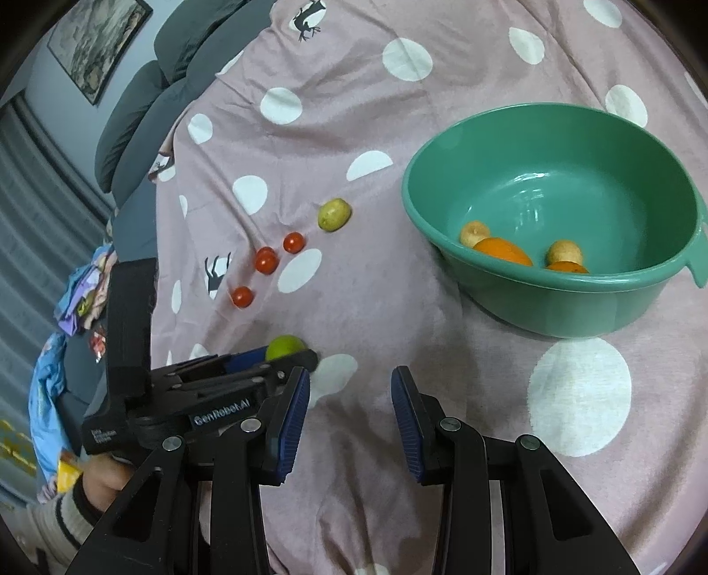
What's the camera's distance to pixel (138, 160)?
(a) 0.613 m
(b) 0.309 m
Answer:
(a)
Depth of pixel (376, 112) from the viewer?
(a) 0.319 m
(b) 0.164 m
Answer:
(a)
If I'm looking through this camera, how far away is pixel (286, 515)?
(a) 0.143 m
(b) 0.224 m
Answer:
(a)
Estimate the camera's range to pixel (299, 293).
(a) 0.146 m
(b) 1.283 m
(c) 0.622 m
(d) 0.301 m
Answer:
(d)
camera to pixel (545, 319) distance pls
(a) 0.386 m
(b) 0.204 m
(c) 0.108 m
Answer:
(c)
